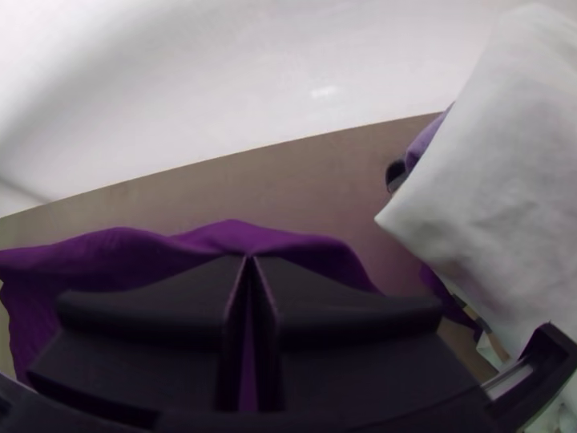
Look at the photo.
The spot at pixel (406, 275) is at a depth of 19 centimeters.
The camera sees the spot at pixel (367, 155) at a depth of 22 centimeters.
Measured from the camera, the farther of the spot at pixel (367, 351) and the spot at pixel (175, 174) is the spot at pixel (175, 174).
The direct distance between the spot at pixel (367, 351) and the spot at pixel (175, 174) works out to 27 centimeters.
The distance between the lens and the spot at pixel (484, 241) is 8 centimeters.
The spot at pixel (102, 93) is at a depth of 24 centimeters.
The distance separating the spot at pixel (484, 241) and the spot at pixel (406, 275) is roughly 12 centimeters.
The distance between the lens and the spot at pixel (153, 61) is 22 centimeters.
